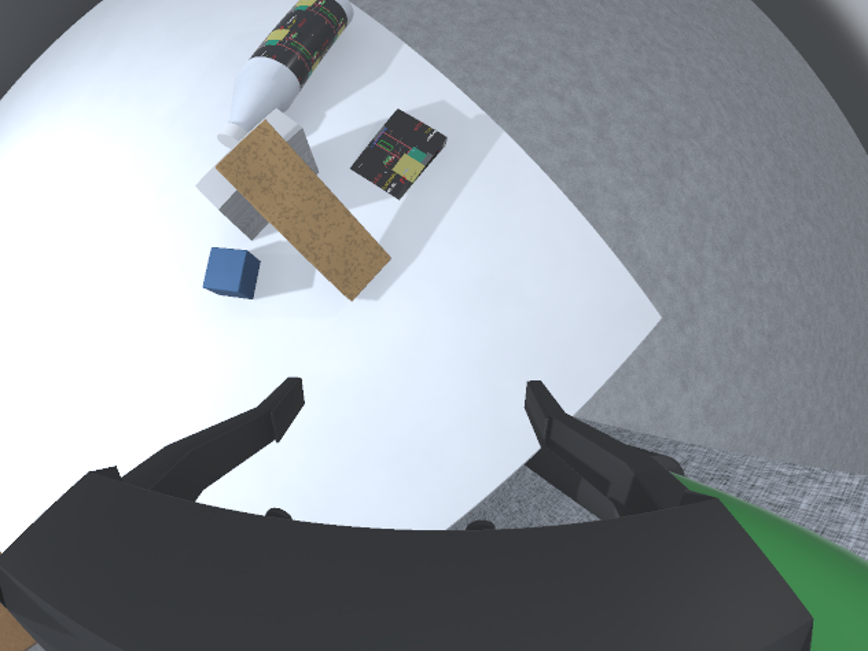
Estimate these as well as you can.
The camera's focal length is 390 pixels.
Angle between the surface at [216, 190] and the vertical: 90 degrees
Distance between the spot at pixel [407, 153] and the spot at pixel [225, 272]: 7.6 inches
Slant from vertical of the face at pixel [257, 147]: 54 degrees
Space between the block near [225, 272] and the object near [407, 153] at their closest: 4.7 inches
